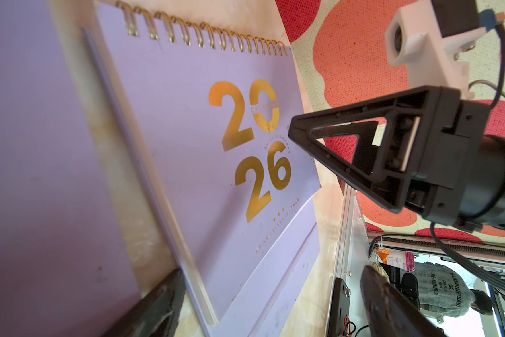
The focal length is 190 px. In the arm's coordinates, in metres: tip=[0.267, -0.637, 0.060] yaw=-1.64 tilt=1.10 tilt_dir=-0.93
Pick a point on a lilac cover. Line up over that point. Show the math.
Lilac cover: at (69, 289)
Where the gripper would land: (221, 262)
Error right in the image: about -0.065 m
Error up in the image: about 0.007 m (as if seen from straight overhead; perspective puts the point's pixel below the landing spot)
Image right, in the arm's axes = (cos(yaw), sin(yaw)) = (cos(-1.64), sin(-1.64)) = (-0.069, -0.998)
Image up, in the arm's axes = (-sin(yaw), cos(yaw)) = (0.998, -0.069)
Move = error right * image right + error up * image up = -0.065 * (-0.069, -0.998) + 0.007 * (0.998, -0.069) = (0.011, 0.064) m
Goal = tip + move = (0.267, -0.637) + (0.011, 0.064) = (0.278, -0.573) m
Length of the move = sqrt(0.011^2 + 0.064^2) = 0.065 m
Lined up already (within 0.02 m)? 0.065 >= 0.02, so no
